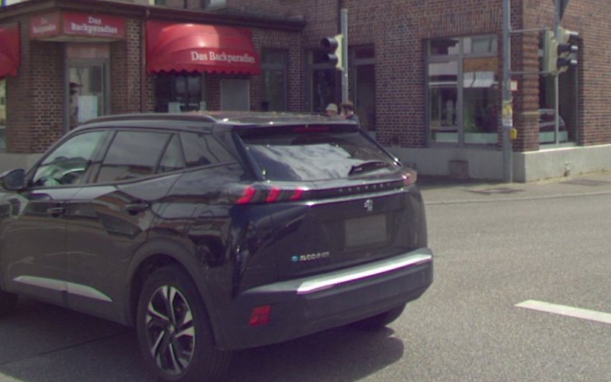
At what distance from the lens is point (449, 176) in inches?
150

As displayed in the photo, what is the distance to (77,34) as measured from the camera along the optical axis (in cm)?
1597

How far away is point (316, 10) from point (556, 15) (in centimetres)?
641

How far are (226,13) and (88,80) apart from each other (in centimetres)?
436

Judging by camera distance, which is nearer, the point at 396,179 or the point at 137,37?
the point at 396,179

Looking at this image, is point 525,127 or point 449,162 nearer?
point 449,162

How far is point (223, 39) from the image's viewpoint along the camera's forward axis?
57.4 ft

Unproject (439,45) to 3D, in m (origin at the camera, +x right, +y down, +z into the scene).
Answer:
(3.69, -3.86, 20.04)

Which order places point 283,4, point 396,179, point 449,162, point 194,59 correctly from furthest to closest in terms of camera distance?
point 283,4 > point 194,59 > point 449,162 > point 396,179

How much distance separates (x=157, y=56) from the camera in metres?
16.8

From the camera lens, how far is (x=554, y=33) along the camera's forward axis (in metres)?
14.0

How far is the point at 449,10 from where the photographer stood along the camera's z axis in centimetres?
1633

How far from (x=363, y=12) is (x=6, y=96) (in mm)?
8578

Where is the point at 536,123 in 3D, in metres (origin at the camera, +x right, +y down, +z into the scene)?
(4.97, -1.39, 15.60)

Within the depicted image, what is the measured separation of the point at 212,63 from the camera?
671 inches

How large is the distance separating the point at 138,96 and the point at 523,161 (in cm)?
869

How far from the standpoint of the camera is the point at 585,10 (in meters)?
16.9

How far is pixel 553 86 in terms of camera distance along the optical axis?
53.5ft

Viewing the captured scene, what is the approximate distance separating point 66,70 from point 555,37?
35.6ft

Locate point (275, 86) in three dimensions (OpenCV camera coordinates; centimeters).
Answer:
(-83, -291, 2138)

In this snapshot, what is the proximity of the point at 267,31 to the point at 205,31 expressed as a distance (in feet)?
7.84

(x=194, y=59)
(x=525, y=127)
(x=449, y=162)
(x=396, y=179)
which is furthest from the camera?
(x=194, y=59)
